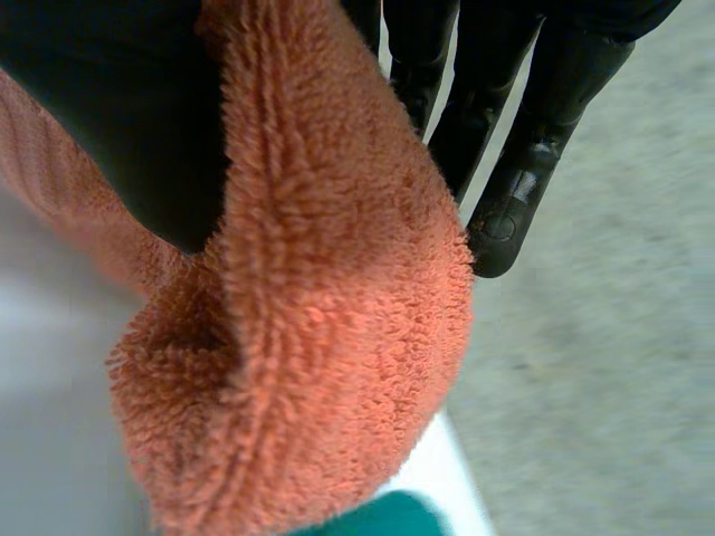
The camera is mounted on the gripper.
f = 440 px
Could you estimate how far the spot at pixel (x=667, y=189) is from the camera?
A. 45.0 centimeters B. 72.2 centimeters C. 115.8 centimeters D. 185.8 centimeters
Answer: A.
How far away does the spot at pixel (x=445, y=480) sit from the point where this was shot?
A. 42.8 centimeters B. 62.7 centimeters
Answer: A.
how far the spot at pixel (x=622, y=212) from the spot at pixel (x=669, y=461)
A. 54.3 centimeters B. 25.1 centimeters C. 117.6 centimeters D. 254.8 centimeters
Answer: B.
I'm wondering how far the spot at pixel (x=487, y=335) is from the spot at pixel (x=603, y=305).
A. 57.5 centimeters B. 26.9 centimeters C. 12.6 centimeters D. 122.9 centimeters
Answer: C.
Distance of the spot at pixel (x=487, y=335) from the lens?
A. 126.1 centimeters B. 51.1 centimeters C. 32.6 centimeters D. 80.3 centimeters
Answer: B.
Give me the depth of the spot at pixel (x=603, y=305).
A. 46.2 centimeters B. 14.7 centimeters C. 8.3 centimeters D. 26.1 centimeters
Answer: A.
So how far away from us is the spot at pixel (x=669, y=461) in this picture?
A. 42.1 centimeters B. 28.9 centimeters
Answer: A.
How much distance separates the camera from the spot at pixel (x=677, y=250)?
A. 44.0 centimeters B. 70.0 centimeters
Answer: A.
